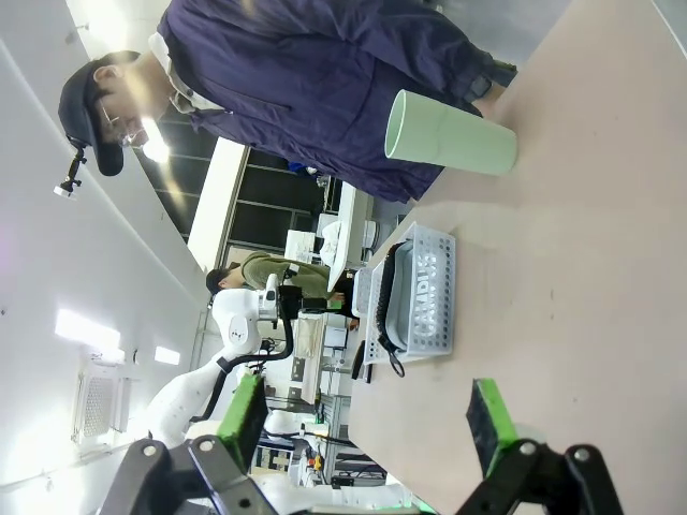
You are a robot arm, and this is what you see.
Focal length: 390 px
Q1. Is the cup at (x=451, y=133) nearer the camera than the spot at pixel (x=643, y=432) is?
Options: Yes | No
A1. No

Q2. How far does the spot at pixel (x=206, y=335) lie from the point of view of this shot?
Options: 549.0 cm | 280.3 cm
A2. 549.0 cm

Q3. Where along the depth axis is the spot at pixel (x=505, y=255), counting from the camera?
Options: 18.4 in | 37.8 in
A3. 18.4 in

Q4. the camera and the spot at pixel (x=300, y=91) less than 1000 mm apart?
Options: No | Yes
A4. Yes

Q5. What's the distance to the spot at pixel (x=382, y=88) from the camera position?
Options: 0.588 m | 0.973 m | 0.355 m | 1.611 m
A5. 0.588 m

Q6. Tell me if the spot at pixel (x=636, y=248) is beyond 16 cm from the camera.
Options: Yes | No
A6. Yes

